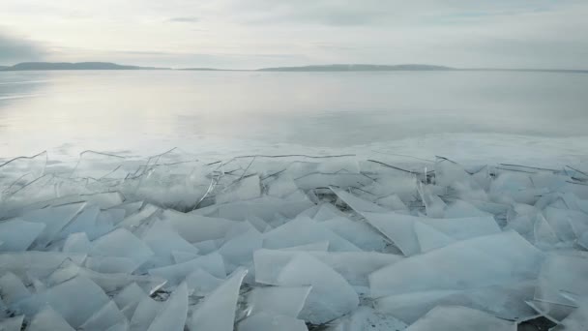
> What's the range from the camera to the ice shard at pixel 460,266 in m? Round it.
That's 4.1 metres.
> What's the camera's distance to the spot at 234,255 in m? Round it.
Close to 4.4 metres.
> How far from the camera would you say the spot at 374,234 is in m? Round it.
I'd estimate 4.8 metres.
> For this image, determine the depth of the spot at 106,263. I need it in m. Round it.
It's 4.3 metres away.
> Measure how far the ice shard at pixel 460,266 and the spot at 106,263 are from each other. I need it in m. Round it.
Around 2.5 metres, point to point.
